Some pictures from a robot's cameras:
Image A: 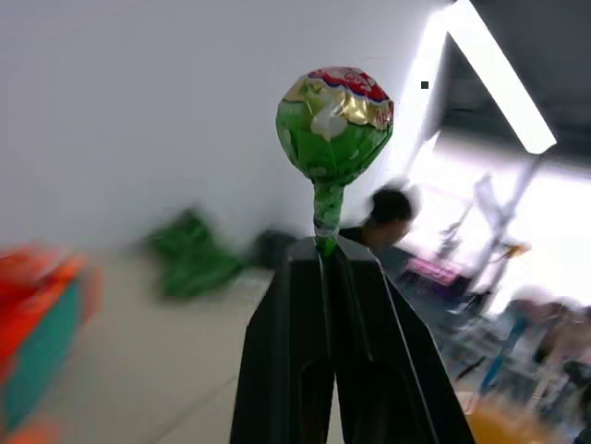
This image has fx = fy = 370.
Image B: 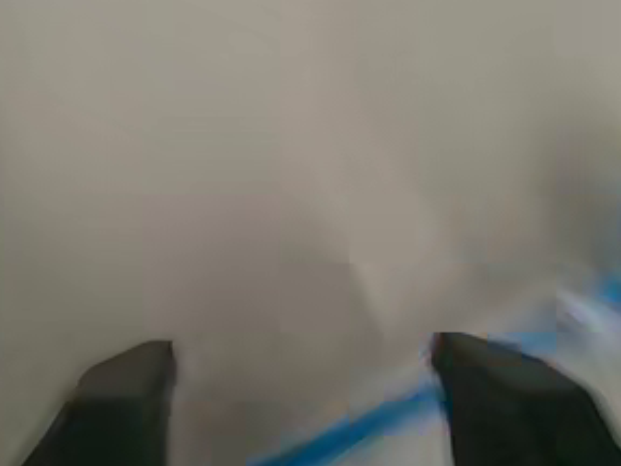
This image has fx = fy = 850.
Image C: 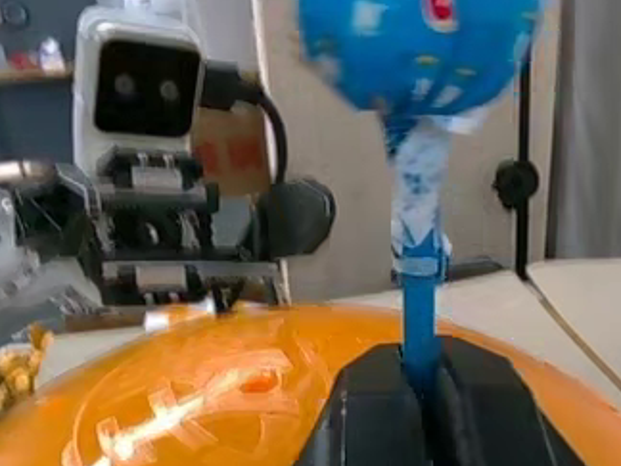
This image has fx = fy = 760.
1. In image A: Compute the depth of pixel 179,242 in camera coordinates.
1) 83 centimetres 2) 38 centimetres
1
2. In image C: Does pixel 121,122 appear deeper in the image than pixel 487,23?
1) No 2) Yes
2
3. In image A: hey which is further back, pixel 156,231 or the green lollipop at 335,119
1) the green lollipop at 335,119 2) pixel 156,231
2
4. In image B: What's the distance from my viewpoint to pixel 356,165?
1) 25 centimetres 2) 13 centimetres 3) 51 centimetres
2
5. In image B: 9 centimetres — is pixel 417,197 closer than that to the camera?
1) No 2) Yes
1
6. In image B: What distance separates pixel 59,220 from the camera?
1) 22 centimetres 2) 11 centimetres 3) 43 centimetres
2
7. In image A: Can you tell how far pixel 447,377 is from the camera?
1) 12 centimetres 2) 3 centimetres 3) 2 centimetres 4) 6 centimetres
4
